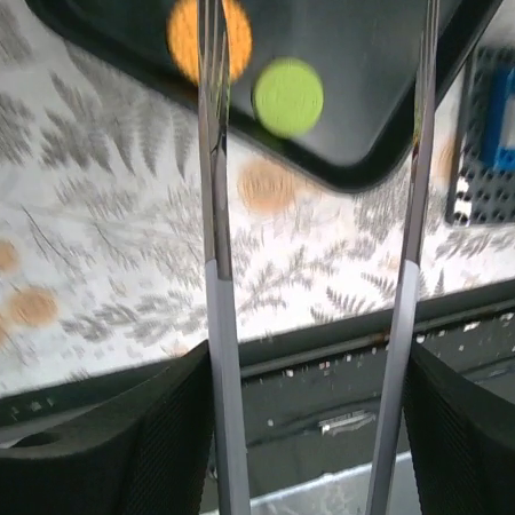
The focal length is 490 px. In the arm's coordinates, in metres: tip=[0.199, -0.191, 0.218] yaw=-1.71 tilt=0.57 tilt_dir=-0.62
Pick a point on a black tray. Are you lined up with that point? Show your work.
Black tray: pixel (351, 37)
Where the gripper would land: (229, 200)
Gap right in the image ~ 0.082 m
Gap up in the image ~ 0.101 m
Image right, in the arm's axes = (cos(yaw), sin(yaw)) = (cos(-1.71), sin(-1.71)) = (-0.139, -0.990)
Image up, in the arm's axes = (-sin(yaw), cos(yaw)) = (0.990, -0.139)
Move = gap right * image right + gap up * image up = 0.082 * (-0.139, -0.990) + 0.101 * (0.990, -0.139) = (0.089, -0.095) m
Target = tip + move = (0.199, -0.191) + (0.089, -0.095) = (0.288, -0.286) m
Length of the move = sqrt(0.089**2 + (-0.095)**2) = 0.130 m
Lined up (within 0.02 m)? 0.130 >= 0.02, so no
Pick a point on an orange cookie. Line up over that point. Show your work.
Orange cookie: pixel (183, 57)
Where the gripper would land: (229, 200)
Gap right in the image ~ -0.023 m
Gap up in the image ~ 0.087 m
Image right, in the arm's axes = (cos(yaw), sin(yaw)) = (cos(-1.71), sin(-1.71)) = (-0.139, -0.990)
Image up, in the arm's axes = (-sin(yaw), cos(yaw)) = (0.990, -0.139)
Move = gap right * image right + gap up * image up = -0.023 * (-0.139, -0.990) + 0.087 * (0.990, -0.139) = (0.089, 0.011) m
Target = tip + move = (0.199, -0.191) + (0.089, 0.011) = (0.288, -0.180) m
Length of the move = sqrt(0.089**2 + 0.011**2) = 0.090 m
Lined up to begin with (within 0.02 m)? 0.090 >= 0.02, so no
